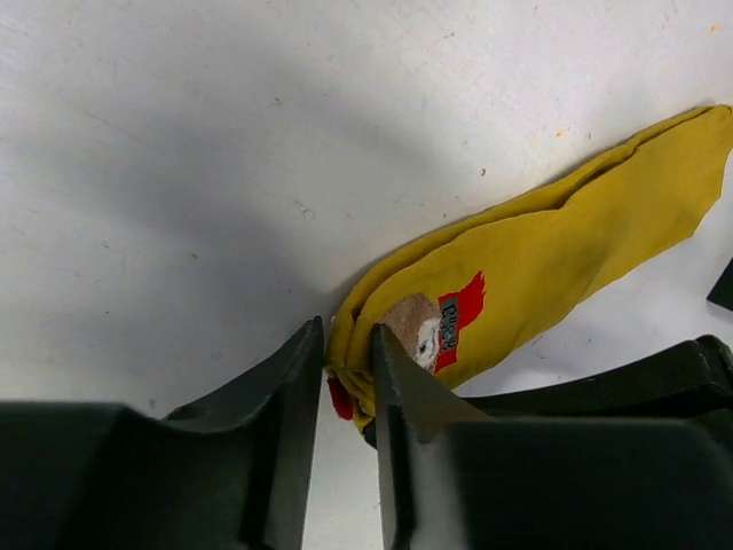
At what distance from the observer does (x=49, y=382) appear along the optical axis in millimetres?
122

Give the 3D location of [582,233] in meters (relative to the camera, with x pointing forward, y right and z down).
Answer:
(0.215, 0.105, -0.022)

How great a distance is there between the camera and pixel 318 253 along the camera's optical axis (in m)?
0.150

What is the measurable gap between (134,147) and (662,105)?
0.240 meters

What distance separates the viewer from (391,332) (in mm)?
159

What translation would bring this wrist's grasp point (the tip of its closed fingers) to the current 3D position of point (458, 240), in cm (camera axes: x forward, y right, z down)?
(2.5, 4.2, -3.2)

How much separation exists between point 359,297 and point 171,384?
0.224 feet

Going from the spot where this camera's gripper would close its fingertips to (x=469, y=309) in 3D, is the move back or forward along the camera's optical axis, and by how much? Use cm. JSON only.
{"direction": "forward", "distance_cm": 4.4}

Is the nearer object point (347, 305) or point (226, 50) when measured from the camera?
point (226, 50)

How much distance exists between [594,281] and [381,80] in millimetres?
180

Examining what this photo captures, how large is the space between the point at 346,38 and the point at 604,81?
12.7cm

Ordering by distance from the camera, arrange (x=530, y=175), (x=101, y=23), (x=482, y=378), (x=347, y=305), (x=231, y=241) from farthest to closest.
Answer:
1. (x=482, y=378)
2. (x=530, y=175)
3. (x=347, y=305)
4. (x=231, y=241)
5. (x=101, y=23)

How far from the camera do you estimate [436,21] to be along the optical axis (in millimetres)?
136

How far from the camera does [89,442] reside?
0.040 m

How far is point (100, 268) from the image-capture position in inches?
4.56

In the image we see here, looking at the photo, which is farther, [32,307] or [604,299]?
[604,299]

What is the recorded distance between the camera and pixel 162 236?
0.120 m

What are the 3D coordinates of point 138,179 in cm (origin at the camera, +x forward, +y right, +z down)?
(11.1, -5.7, -2.5)

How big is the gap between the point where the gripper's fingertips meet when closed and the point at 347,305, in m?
0.014

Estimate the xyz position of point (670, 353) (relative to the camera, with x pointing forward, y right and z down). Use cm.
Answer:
(15.4, 10.6, 2.6)

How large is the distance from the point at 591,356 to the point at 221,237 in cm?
27.4

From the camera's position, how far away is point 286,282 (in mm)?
148

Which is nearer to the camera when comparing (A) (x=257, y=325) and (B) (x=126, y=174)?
(B) (x=126, y=174)

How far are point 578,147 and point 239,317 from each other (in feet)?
0.536

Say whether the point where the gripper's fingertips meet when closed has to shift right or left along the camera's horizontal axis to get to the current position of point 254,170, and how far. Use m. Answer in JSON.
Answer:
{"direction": "left", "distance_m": 0.025}

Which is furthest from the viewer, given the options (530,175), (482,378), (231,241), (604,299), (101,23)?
(604,299)

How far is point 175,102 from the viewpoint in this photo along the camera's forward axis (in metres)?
0.108
